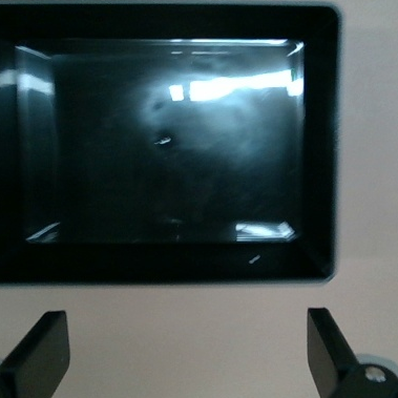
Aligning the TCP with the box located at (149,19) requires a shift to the left.
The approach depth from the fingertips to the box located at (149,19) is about 22.9 cm.
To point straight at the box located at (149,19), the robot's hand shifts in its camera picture up.
